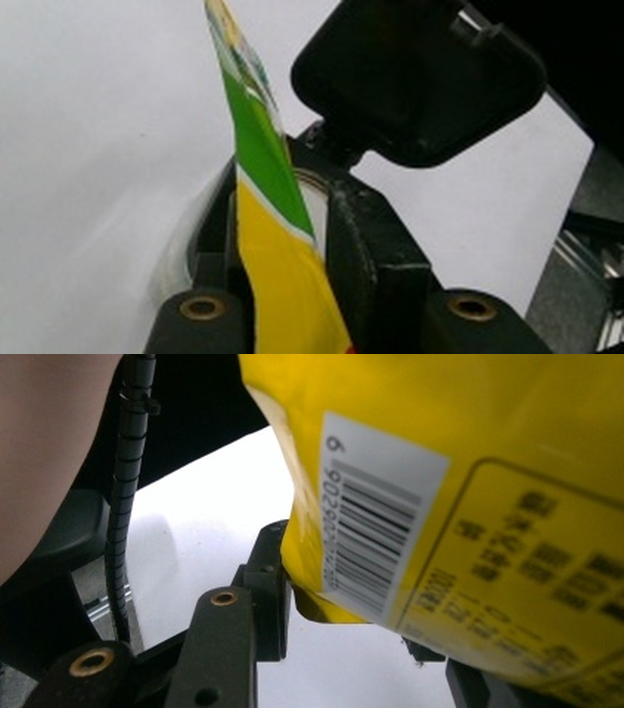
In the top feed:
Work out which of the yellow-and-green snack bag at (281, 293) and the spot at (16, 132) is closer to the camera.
The yellow-and-green snack bag at (281, 293).

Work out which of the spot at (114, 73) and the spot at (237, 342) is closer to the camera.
The spot at (237, 342).

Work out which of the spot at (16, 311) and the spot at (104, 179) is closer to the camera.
The spot at (16, 311).

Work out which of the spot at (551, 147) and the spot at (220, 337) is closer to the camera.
The spot at (220, 337).

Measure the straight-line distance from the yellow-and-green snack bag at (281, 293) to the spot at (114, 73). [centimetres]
That's roughly 23.6 centimeters.

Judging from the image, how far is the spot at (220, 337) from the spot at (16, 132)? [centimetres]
Straight line: 22.6 centimeters.

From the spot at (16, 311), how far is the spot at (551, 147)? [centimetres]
Close to 39.1 centimeters.

